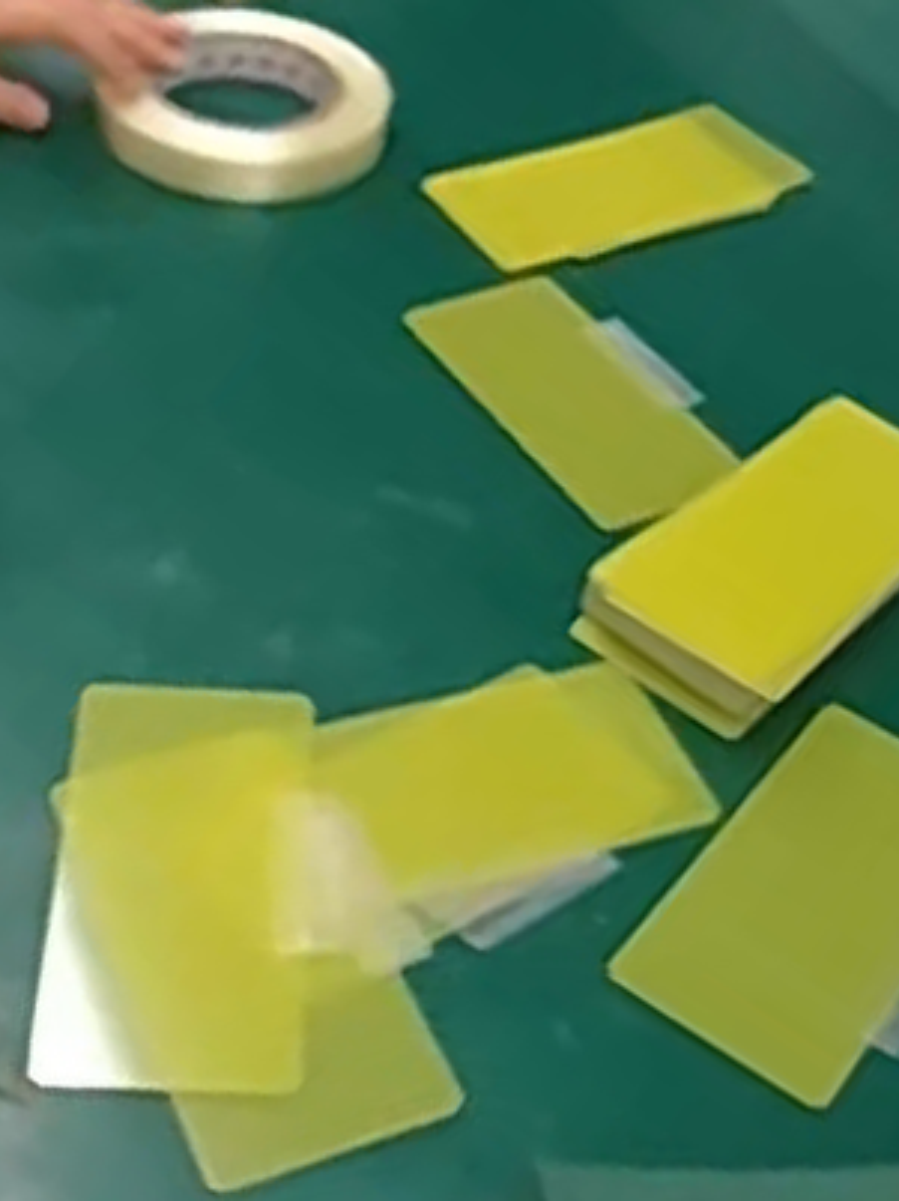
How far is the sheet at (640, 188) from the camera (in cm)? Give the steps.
Edge pixels: (458, 229), (778, 147)
True span ≈ 14.1 cm
Apparent span = √((778 - 458)² + (229 - 147)²) = 330 px
Focal length ≈ 1950 px
Distance = focal length × true span / apparent span = 1950 × 14.1 / 330 = 83.3 cm
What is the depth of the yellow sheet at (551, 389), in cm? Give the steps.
Edge pixels: (468, 294), (681, 505)
True span ≈ 11.3 cm
Apparent span = √((681 - 468)² + (505 - 294)²) = 300 px
Distance = focal length × true span / apparent span = 1950 × 11.3 / 300 = 73.5 cm
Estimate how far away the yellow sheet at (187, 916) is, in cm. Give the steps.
Edge pixels: (169, 688), (169, 1093)
True span ≈ 11.2 cm
Apparent span = 1093 - 688 = 405 px
Distance = focal length × true span / apparent span = 1950 × 11.2 / 405 = 53.9 cm
